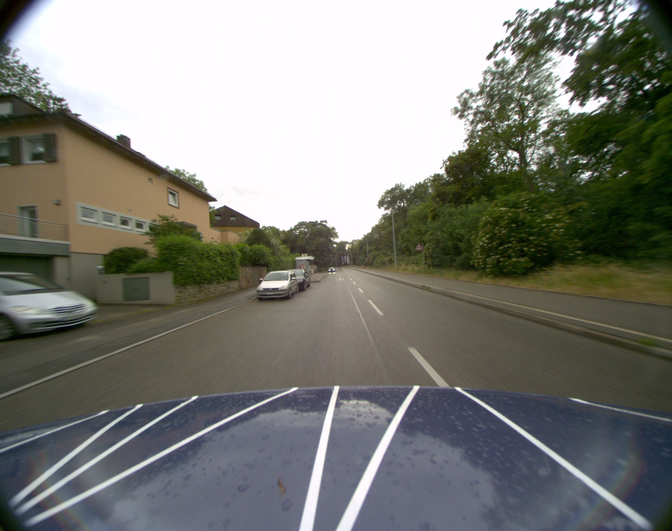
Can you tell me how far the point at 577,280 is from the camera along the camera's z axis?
28.4ft

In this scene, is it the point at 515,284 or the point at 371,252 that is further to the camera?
the point at 371,252

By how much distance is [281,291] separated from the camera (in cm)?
1133

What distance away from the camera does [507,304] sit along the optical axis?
7789mm

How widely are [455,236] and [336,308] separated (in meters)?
15.0

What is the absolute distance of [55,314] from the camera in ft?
19.5

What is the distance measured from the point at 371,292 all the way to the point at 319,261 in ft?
215

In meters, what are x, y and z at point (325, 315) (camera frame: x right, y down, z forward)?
(-0.42, 1.61, 8.08)

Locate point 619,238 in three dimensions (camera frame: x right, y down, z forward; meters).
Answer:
(17.05, -1.79, 14.28)

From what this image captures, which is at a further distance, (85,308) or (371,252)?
(371,252)

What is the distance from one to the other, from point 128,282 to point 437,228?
2423 cm

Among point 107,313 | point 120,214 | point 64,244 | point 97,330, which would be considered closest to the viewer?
point 97,330

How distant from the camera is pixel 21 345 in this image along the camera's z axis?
5.50 m

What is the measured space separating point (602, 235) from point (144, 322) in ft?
82.2

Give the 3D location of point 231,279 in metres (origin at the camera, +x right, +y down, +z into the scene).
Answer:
(-7.04, 0.77, 15.69)

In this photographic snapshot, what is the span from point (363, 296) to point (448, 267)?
1295cm

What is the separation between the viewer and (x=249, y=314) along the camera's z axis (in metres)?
8.72

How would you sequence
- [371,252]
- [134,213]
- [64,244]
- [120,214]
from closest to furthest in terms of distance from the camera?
[64,244], [120,214], [134,213], [371,252]

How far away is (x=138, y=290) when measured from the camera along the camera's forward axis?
10894 millimetres

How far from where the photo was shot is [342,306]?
9.66 meters

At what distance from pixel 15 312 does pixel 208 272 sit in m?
7.60

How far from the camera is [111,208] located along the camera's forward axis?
13.0 metres

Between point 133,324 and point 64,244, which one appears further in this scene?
point 64,244
